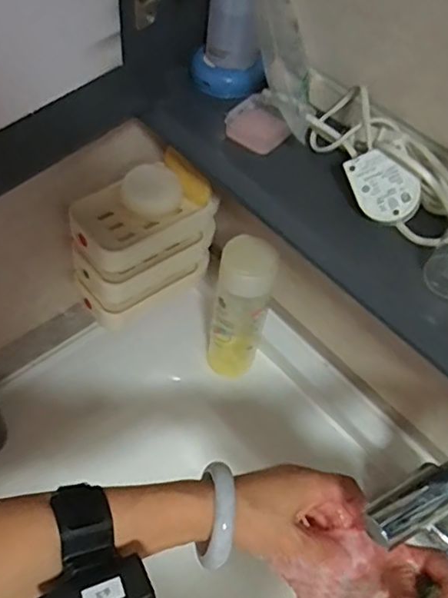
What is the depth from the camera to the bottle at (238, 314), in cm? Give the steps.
Opposite edges: (254, 236), (225, 377)
Actual size across the line of sight ≈ 16.2 cm
Size in pixels = √((254 - 225)² + (377 - 236)²) = 144 px
Focal length ≈ 580 px
Distance = focal length × actual size / size in pixels = 580 × 16.2 / 144 = 65.2 cm
